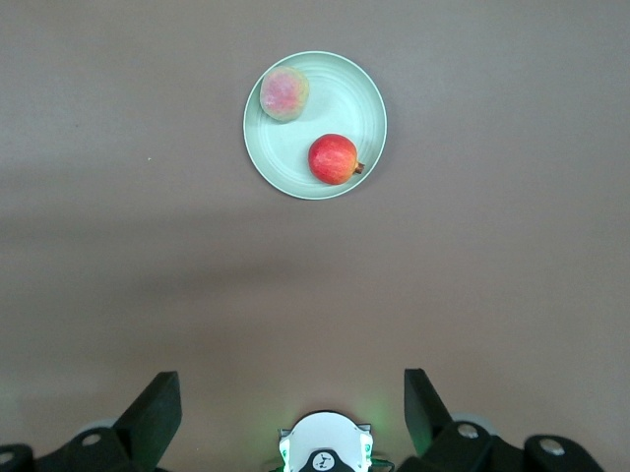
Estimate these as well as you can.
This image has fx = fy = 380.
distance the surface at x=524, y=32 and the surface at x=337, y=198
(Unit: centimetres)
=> about 38.1 cm
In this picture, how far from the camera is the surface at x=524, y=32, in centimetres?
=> about 57.5 cm
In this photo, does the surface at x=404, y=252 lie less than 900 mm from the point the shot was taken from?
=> yep
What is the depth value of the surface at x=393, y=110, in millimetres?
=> about 607 mm
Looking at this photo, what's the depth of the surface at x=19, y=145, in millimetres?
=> about 627 mm
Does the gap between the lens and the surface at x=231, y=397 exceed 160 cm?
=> nope
